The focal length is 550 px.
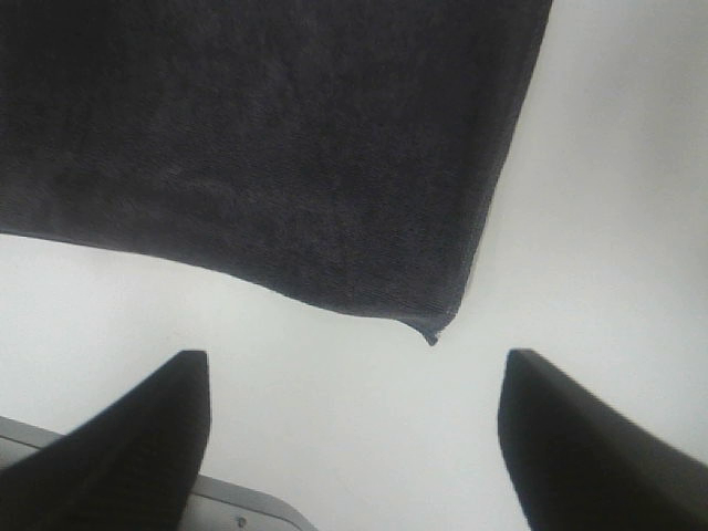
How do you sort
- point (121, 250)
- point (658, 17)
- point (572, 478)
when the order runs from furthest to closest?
point (121, 250)
point (658, 17)
point (572, 478)

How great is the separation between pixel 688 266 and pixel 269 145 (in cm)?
21.5

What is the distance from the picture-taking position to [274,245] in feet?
0.956

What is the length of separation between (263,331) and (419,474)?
12.5 centimetres

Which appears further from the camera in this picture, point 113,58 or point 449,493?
point 449,493

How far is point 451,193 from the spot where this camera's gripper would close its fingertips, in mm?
170

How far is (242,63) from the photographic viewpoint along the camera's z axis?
264 mm

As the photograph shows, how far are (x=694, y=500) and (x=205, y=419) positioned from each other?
88mm

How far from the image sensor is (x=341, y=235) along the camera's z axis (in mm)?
286

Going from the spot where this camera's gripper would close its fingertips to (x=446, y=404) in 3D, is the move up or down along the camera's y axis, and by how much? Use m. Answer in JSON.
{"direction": "down", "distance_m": 0.057}

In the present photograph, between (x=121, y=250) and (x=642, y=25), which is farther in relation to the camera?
(x=121, y=250)

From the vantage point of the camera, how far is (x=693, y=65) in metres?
0.247

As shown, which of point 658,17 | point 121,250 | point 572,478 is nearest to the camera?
point 572,478

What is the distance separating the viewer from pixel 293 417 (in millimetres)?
325

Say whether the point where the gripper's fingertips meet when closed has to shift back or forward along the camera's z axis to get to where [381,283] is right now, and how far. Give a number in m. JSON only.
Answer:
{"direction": "forward", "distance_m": 0.172}

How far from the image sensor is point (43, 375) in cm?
33.6

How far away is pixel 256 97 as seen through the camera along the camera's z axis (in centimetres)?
26.8

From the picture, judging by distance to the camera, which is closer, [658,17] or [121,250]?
[658,17]

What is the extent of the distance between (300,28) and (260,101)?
0.039 meters

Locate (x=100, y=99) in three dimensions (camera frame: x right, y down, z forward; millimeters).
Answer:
(-126, -73, 277)

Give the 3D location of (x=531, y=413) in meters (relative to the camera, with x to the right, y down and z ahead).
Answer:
(0.033, 0.031, 0.104)

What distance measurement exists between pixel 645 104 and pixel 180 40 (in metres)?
0.217

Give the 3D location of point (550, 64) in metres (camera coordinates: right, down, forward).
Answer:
(0.089, -0.082, 0.252)

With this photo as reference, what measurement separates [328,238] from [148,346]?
0.126 meters

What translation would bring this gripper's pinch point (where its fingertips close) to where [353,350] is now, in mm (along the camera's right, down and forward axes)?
(-1, 26, 187)

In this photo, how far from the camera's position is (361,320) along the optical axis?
0.303 metres

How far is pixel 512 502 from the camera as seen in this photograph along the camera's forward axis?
32.6cm
